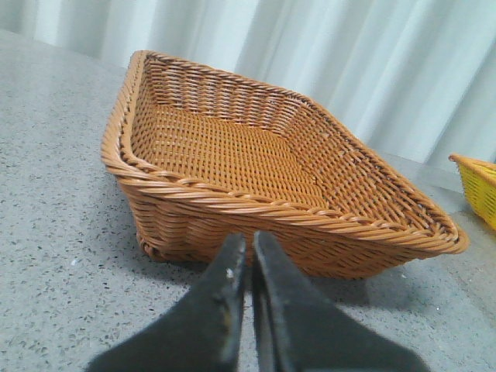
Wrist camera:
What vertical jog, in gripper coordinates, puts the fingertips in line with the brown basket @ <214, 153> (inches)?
down by 1.7

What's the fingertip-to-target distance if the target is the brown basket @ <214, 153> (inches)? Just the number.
10.5

